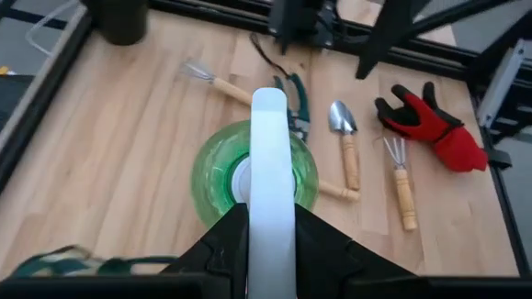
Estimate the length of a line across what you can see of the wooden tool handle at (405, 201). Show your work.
True size: about 9.3 cm
Edges: (399, 168), (411, 230)
Apparent size = sqrt((411 - 399)^2 + (230 - 168)^2) = 63 px
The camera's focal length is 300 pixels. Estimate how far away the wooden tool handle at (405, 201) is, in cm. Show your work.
Distance = focal length * true size / apparent size = 300 * 9.3 / 63 = 44.3 cm
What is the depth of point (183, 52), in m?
0.524
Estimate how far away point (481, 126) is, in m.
0.558
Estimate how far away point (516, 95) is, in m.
0.604
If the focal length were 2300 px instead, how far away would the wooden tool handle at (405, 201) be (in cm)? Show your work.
Distance = focal length * true size / apparent size = 2300 * 9.3 / 63 = 339.5 cm
